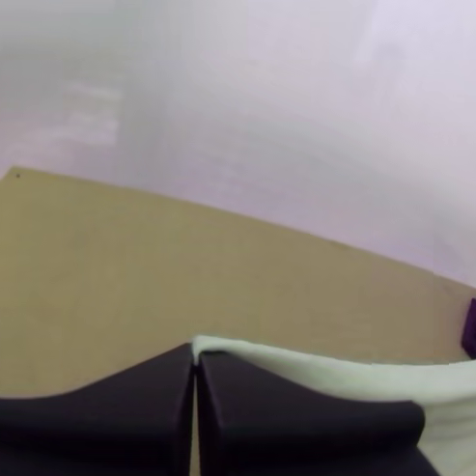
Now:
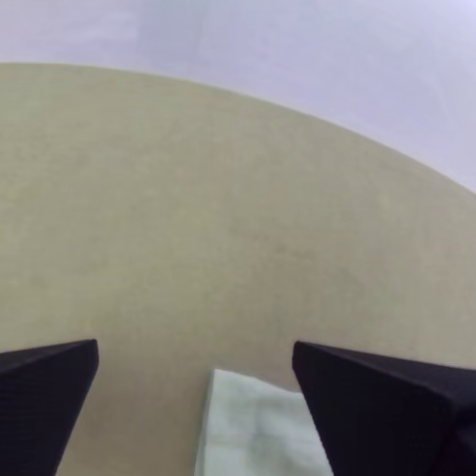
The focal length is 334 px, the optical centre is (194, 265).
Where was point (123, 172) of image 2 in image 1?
[116, 233]
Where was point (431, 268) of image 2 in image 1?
[280, 277]
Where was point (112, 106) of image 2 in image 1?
[108, 203]
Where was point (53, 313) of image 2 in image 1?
[88, 282]
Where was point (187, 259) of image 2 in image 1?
[145, 266]
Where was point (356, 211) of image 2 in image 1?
[231, 251]
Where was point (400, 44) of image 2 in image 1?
[273, 156]
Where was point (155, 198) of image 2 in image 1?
[131, 244]
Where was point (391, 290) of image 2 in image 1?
[249, 284]
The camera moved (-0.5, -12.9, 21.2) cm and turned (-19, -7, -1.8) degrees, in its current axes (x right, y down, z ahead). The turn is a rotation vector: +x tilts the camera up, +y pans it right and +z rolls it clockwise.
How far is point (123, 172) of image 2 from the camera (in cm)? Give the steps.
Same point in image 1: (116, 233)
Lens distortion: small
Corrected for the turn = (116, 233) rotated by (19, 7, 1.8) degrees = (156, 113)
Shift in y = 113 - 172 = -59 px
Pixels from centre = 113 - 265 = -152 px
Depth = (focal length * move down - pixels from centre * move ahead) / shift = (334 * (-12.9) - (-152) * 21.2) / (-59) = (-4308.6 - (-3222.4)) / (-59) = -1086.2 / (-59) = 18.4 cm
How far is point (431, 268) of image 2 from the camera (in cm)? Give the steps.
Same point in image 1: (280, 277)
Lens distortion: too large to triangulate
Depth ~ 21.1 cm
